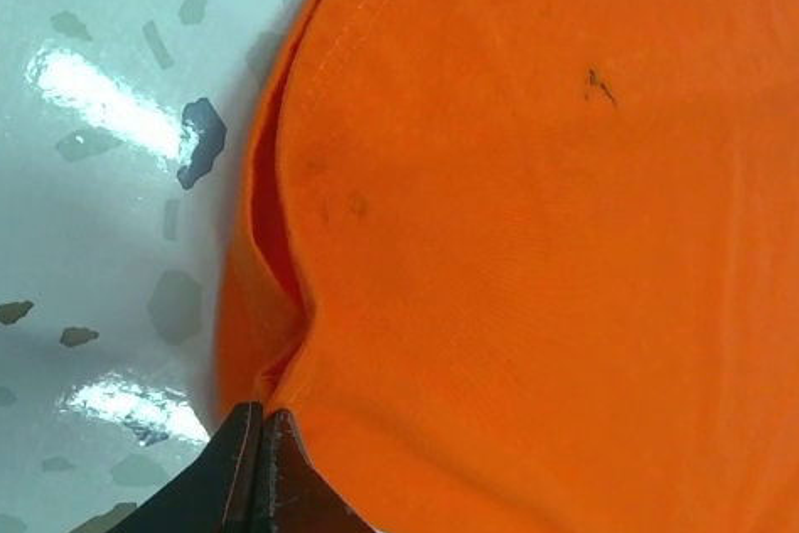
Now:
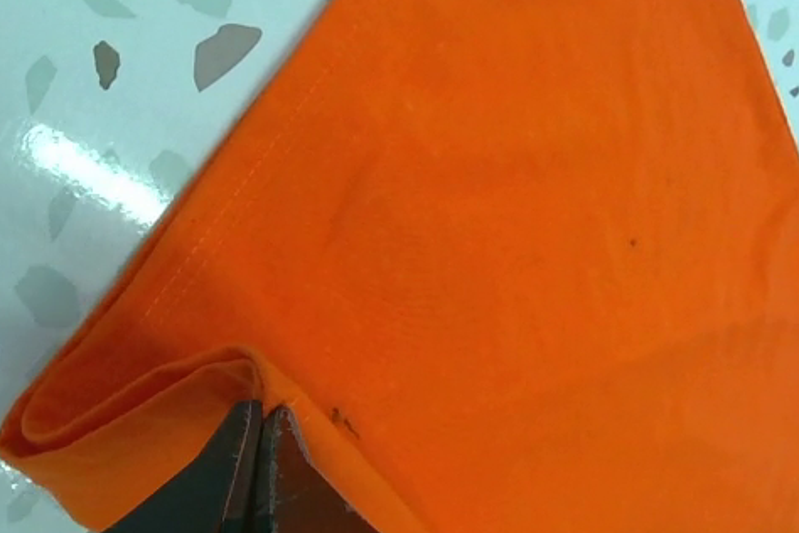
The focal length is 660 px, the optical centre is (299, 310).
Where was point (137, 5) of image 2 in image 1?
out of view
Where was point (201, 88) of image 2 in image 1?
out of view
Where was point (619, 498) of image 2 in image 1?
[767, 354]
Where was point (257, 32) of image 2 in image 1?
out of view
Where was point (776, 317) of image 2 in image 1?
out of view
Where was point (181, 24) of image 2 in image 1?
out of view
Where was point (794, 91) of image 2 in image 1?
out of view
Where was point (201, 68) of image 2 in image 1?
out of view
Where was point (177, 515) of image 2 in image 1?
on the gripper
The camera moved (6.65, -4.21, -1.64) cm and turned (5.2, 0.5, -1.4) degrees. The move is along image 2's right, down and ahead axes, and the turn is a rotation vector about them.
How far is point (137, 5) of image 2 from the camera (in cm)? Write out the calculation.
In image 1: out of view, so can't triangulate
Estimated depth ≈ 18.4 cm
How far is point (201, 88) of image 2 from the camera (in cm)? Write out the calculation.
In image 1: out of view, so can't triangulate
Estimated depth ≈ 19.8 cm
